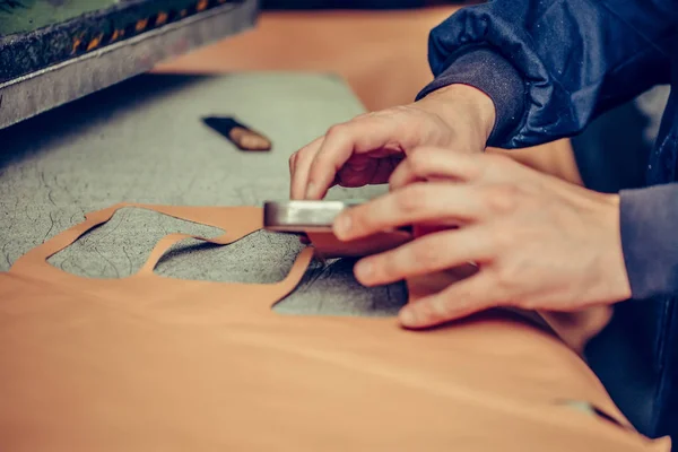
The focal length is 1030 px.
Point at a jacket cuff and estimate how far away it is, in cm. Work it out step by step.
Pixel: (489, 84)
Endpoints: (451, 55), (521, 118)
Apparent span = √((521 − 451)² + (118 − 55)²) = 94 px
Physical span ≈ 8.0 cm
Distance from the camera = focal length × physical span / apparent span = 1030 × 8.0 / 94 = 87.7 cm
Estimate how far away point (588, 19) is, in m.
0.907
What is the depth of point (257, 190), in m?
0.898
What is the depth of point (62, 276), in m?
0.707
